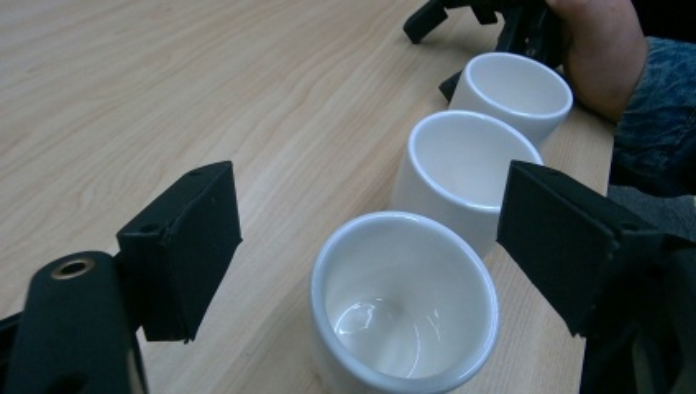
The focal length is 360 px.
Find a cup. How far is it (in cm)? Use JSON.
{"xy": [404, 301], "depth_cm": 16.8}
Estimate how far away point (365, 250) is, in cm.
14.4
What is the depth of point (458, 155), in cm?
18.9
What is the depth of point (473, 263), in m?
0.128
